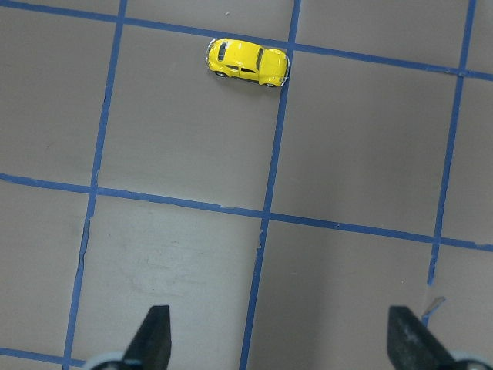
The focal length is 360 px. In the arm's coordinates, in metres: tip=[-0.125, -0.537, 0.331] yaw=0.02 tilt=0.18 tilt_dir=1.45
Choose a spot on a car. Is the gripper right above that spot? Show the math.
Car: at (229, 58)
Spot straight below the gripper: (254, 243)
Offset right in the picture ~ -0.027 m
Offset up in the picture ~ 0.242 m
Picture right, in the arm's axes = (cos(yaw), sin(yaw)) = (cos(0.02), sin(0.02)) = (1.000, 0.020)
Picture up, in the arm's axes = (-sin(yaw), cos(yaw)) = (-0.020, 1.000)
Move = offset right * picture right + offset up * picture up = -0.027 * (1.000, 0.020) + 0.242 * (-0.020, 1.000) = (-0.032, 0.241) m
New position = tip + move = (-0.125, -0.537) + (-0.032, 0.241) = (-0.157, -0.296) m
Length of the move = sqrt((-0.032)**2 + 0.241**2) = 0.243 m
Lined up (within 0.02 m)? 0.243 >= 0.02, so no
